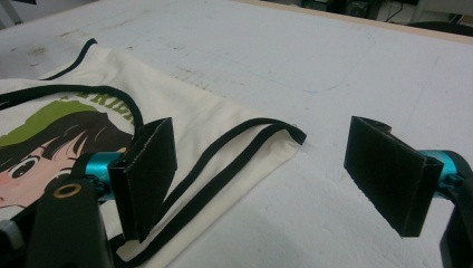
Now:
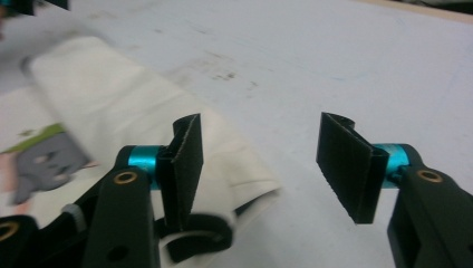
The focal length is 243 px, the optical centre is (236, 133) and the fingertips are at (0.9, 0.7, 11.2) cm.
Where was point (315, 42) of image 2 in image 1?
[287, 57]
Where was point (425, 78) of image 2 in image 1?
[396, 89]
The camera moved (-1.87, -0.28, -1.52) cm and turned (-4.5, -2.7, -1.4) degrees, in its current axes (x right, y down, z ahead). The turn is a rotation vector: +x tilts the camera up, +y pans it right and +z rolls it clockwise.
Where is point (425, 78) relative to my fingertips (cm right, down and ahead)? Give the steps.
Same point in image 1: (396, 89)
Lens distortion: small
With the camera's turn undone = (396, 89) rotated by (4.5, 2.7, 1.4) degrees = (417, 71)
Disparity in x = 417 - 425 = -8 px, too small to triangulate
Depth by eye ≈ 24.5 cm
Right of the camera ≈ 19.3 cm
Down from the camera ≈ -5.6 cm
Offset = (right, down, depth) - fingertips = (19.3, -5.6, 24.5) - (0.9, 0.7, 11.2) = (18.4, -6.3, 13.3) cm
Between the fingers? no
